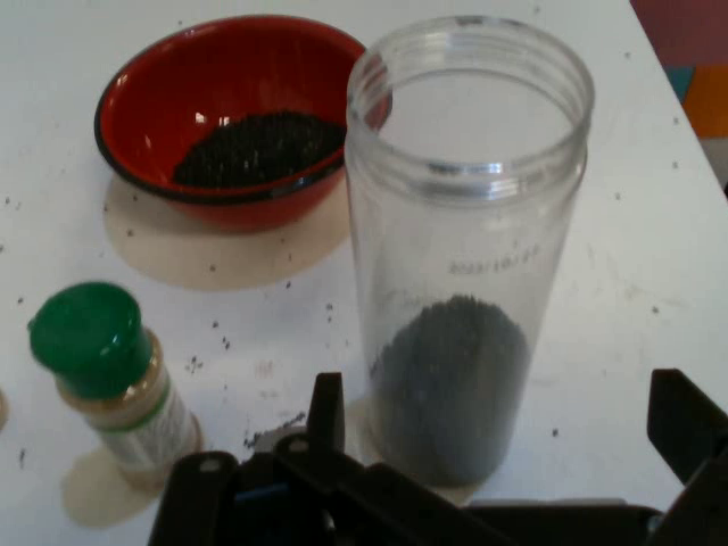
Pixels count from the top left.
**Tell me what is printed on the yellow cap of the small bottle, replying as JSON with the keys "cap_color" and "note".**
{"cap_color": "green", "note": "The small bottle's cap is green, not yellow, and no printing can be made out on it."}

**Pixel 653,454 vs pixel 56,290: is the first one nearer the camera?**
yes

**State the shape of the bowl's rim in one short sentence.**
The bowl's rim is round.

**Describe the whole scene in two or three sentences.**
A clear open container partly filled with dark grains stands on a white table, near a red bowl with a black rim that holds similar dark grains. A small bottle with a green cap is at the left, and dark specks are scattered over the tabletop. Black gripper parts show along the bottom and right edges.

**Looking at this photo, would you say pixel 604,315 is nearer to the camera than the jar at 462,249?**
no

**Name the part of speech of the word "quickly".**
An adverb

**Order pixel 82,237 and pixel 138,497 by distance to the camera: which is closest?**
pixel 138,497

